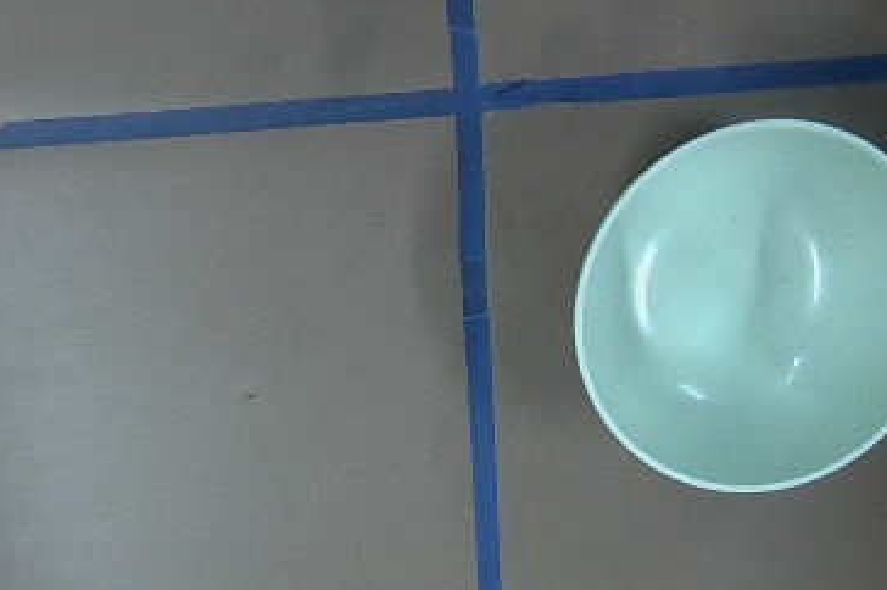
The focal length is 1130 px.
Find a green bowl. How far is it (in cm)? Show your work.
Position in the image: (761, 301)
Edge pixels: (762, 120), (762, 491)
Span in the image = 491 - 120 = 371 px
Physical span ≈ 13.4 cm
Distance = focal length × physical span / span in the image = 1130 × 13.4 / 371 = 40.8 cm
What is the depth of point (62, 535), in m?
0.472
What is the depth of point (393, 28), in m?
0.424
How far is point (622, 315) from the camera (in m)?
0.445
